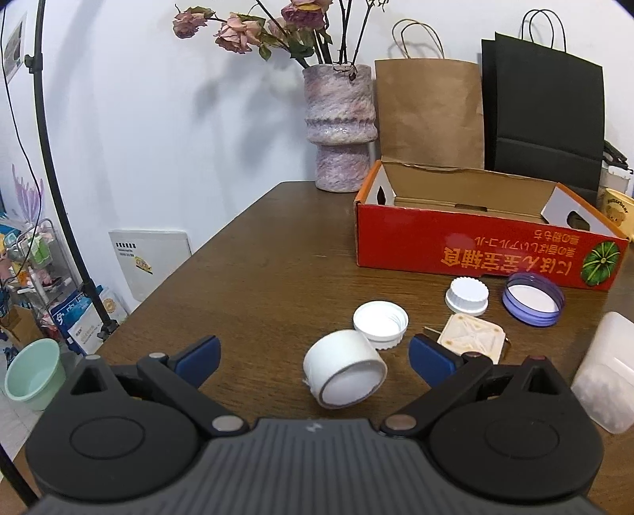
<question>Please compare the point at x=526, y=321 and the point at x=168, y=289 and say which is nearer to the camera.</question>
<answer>The point at x=526, y=321, it seems.</answer>
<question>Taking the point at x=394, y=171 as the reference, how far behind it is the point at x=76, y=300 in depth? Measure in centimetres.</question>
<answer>By about 60.9 cm.</answer>
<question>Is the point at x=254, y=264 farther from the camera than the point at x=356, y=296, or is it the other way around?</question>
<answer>Farther: the point at x=254, y=264</answer>
